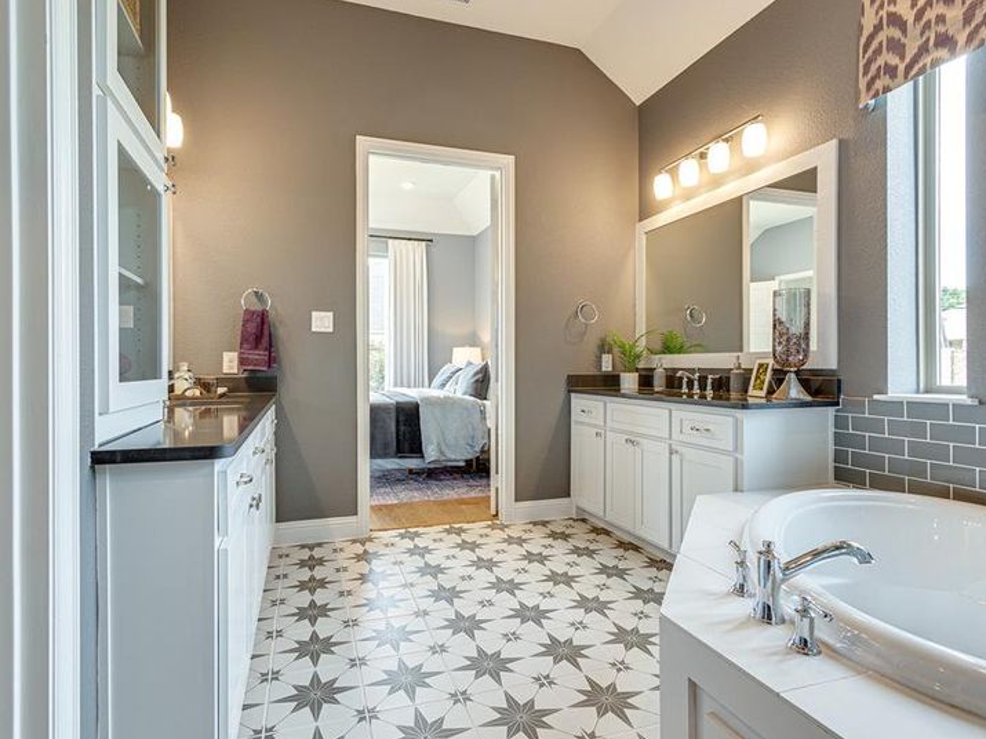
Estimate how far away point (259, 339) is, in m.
2.96
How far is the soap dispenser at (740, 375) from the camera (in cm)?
288.5
